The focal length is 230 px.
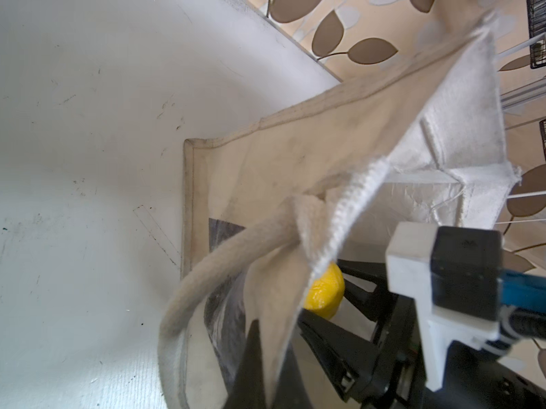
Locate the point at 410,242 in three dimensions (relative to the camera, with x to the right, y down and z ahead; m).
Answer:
(0.070, 0.018, 0.118)

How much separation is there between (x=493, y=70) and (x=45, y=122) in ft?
1.110

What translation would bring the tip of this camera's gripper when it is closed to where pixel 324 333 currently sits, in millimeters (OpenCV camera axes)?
(38, 36, 71)

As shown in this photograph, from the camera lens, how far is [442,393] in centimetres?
13.7

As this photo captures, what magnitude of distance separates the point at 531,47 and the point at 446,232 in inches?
16.93

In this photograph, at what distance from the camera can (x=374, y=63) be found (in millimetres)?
580

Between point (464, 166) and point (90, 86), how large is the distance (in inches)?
13.88

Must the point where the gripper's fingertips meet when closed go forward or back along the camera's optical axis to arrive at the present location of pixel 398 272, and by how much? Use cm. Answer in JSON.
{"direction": "forward", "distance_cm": 2.2}

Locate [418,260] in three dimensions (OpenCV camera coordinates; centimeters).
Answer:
(6.7, 2.4, 10.7)

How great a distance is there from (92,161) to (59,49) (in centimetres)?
11.3

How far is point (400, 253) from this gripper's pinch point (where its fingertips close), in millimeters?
73

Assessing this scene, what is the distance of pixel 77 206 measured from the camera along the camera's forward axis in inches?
8.83

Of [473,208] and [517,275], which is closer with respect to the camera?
[517,275]

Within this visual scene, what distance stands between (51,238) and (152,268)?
93mm

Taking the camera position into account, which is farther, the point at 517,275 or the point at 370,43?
the point at 370,43

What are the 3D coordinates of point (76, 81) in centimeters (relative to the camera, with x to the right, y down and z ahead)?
(-20.8, -12.2, 24.0)

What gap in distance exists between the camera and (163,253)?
10.49 inches

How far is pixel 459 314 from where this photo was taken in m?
0.104

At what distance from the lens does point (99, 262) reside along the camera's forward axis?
229 mm

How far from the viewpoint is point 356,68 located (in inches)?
23.47

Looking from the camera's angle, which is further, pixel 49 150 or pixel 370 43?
pixel 370 43

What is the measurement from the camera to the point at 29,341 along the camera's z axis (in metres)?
0.191

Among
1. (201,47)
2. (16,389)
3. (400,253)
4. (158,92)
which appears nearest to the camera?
(400,253)

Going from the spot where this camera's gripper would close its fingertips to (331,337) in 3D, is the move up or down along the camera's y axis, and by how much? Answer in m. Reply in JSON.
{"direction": "down", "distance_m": 0.038}

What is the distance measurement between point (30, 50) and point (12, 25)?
0.023 m

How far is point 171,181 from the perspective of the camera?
28.5 centimetres

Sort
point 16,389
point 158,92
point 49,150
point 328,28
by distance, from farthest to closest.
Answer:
point 328,28 > point 158,92 > point 49,150 > point 16,389
